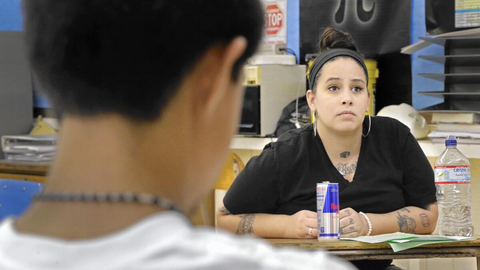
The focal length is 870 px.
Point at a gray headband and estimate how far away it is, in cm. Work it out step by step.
Position in the image: (330, 56)
Edge pixels: (310, 69), (359, 53)
Span in the image = √((359 − 310)² + (69 − 53)²) = 52 px
Actual span ≈ 13.4 cm
Distance = focal length × actual span ÷ span in the image = 870 × 13.4 ÷ 52 = 224.2 cm
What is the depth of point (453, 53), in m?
2.731
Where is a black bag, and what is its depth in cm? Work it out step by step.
Position in the image: (292, 117)
Edge pixels: (274, 135), (307, 103)
Span in the image = √((307 − 274)² + (135 − 103)²) = 46 px
Actual span ≈ 15.9 cm
Distance = focal length × actual span ÷ span in the image = 870 × 15.9 ÷ 46 = 300.7 cm
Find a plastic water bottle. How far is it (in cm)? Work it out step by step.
Position in the image: (453, 191)
Edge pixels: (450, 135), (456, 235)
Span in the image = √((456 − 450)² + (235 − 135)²) = 100 px
Actual span ≈ 26.6 cm
Distance = focal length × actual span ÷ span in the image = 870 × 26.6 ÷ 100 = 231.4 cm
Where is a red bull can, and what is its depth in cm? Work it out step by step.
Position in the image: (328, 211)
Edge pixels: (327, 181), (329, 240)
Span in the image = √((329 − 327)² + (240 − 181)²) = 59 px
Actual span ≈ 13.2 cm
Distance = focal length × actual span ÷ span in the image = 870 × 13.2 ÷ 59 = 194.6 cm
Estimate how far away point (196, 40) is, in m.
1.073
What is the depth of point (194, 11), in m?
1.067
